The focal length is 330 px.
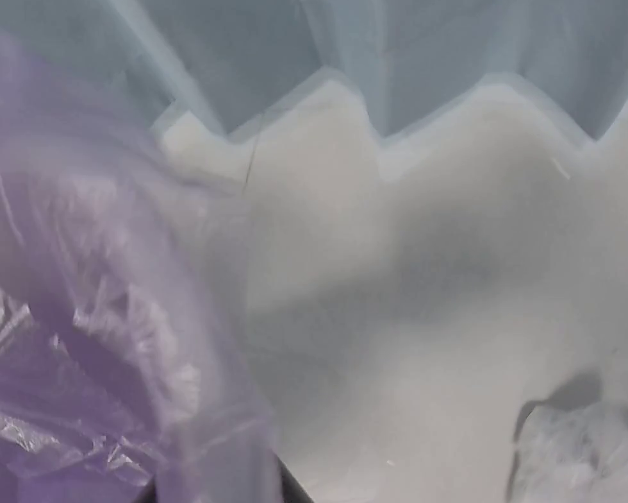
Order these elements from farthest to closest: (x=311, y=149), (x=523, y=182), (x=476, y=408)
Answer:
(x=311, y=149)
(x=523, y=182)
(x=476, y=408)

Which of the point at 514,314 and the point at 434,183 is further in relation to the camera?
the point at 434,183

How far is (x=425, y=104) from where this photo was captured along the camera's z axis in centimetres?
30.4

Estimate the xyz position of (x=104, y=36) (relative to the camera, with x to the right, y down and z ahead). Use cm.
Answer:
(-21.9, -25.5, 29.3)

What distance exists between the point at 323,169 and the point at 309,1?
0.17 metres

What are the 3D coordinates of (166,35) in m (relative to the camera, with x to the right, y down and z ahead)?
(-0.113, -0.188, 0.238)

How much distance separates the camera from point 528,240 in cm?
28.1

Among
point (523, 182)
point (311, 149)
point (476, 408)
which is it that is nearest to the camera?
point (476, 408)

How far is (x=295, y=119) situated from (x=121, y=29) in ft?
0.77

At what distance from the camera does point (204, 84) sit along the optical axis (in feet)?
0.97

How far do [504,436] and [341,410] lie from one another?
0.424ft

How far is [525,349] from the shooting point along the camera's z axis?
0.24 meters

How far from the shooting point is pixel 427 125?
35.1 centimetres

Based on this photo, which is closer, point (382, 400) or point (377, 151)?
point (382, 400)

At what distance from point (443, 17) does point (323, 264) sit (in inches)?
9.04

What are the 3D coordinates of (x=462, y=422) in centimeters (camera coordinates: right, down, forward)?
(11.9, 12.5, 23.3)

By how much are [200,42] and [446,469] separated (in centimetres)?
40.4

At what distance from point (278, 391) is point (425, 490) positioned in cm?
14.3

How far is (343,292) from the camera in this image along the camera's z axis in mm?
297

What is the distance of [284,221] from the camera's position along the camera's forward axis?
34.0 cm

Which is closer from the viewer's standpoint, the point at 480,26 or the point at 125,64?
the point at 480,26

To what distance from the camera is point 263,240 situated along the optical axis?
1.106ft

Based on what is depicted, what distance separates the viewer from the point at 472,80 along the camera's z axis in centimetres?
32.0
